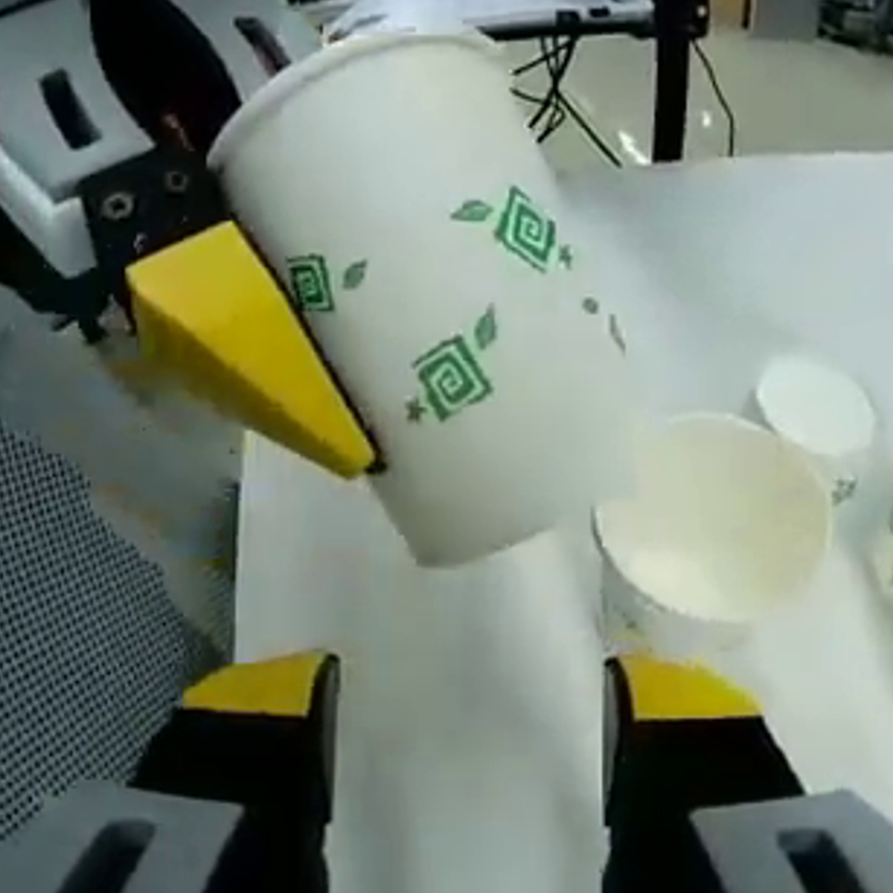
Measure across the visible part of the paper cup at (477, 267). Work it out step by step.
Physical span ≈ 4.5 cm
Endpoints: (318, 347), (568, 222)
Span in pixels = sqrt((568 - 318)^2 + (347 - 222)^2) = 280 px
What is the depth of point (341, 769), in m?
0.193
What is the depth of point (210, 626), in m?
0.270
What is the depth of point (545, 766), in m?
0.190
